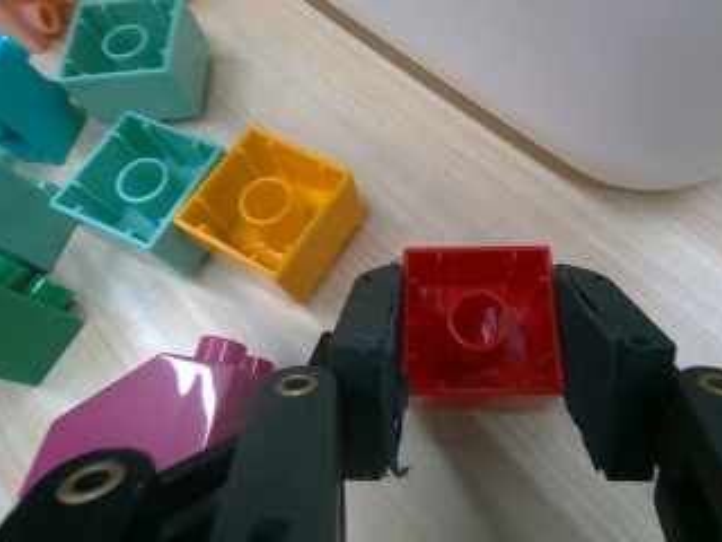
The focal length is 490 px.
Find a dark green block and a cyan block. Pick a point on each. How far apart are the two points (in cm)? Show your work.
Dark green block: pixel (1, 324), depth ≈ 10.9 cm
Cyan block: pixel (10, 95), depth ≈ 13.4 cm
Offset in the image plane ≈ 6.3 cm
Depth offset = 13.4 - 10.9 = 2.5 cm
Total distance = √(offset in the image plane² + depth offset²) = √(6.3² + 2.5²) = 6.8 cm
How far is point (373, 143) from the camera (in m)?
0.149
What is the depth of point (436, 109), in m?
0.153
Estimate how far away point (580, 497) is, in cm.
10.8
